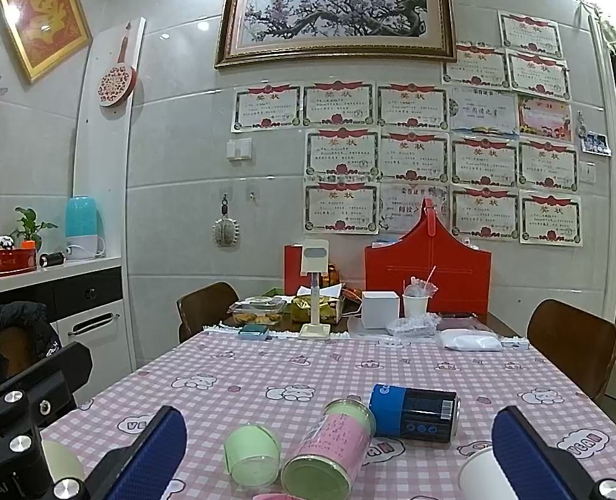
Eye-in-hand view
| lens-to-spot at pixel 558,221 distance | 1.26 m |
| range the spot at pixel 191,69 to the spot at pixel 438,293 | 1.38 m |
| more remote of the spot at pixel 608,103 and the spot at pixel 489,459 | The spot at pixel 608,103 |
